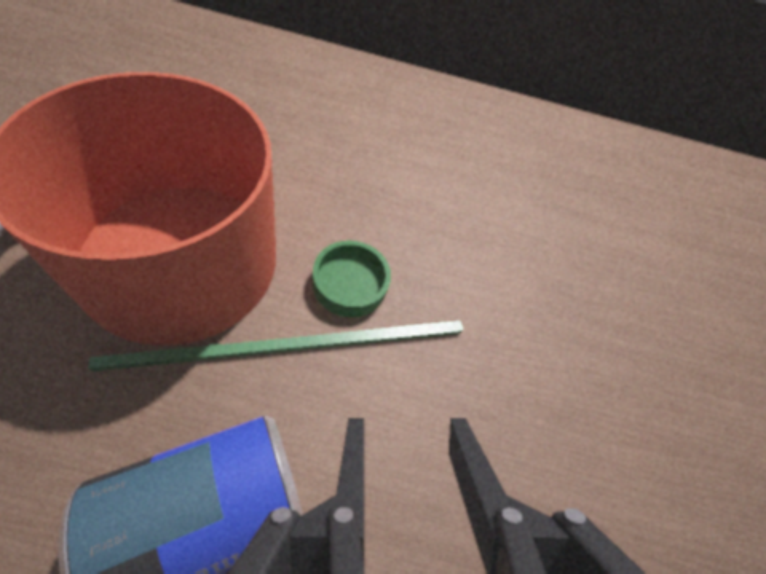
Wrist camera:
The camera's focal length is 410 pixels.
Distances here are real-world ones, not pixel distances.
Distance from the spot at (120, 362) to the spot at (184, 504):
14.1 cm
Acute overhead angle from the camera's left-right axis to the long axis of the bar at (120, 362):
11 degrees
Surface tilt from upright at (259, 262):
1 degree
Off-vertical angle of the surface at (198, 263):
0 degrees
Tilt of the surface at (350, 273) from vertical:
90 degrees
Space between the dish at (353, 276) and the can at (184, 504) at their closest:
10.8 cm
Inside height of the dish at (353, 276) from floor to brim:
1.5 cm
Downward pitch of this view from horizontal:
57 degrees
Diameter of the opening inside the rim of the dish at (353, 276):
5.9 cm
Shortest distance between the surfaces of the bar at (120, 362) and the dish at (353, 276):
1.6 cm
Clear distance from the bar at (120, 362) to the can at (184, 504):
6.3 cm
